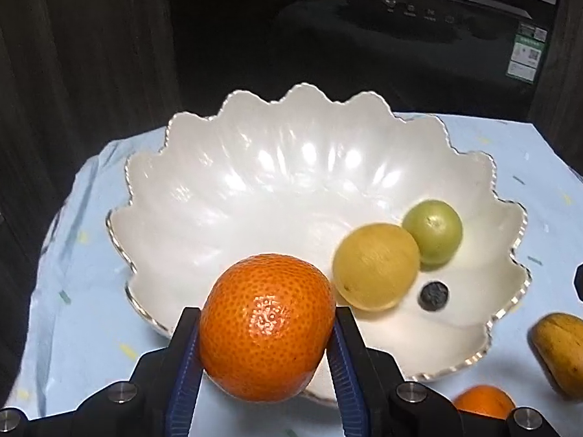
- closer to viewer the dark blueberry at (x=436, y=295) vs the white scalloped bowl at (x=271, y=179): dark blueberry
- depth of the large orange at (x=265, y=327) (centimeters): 9.5
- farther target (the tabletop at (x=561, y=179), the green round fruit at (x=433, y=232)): tabletop
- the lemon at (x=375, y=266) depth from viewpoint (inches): 8.9
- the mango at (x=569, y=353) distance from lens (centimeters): 19.7
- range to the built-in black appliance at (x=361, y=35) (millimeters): 515
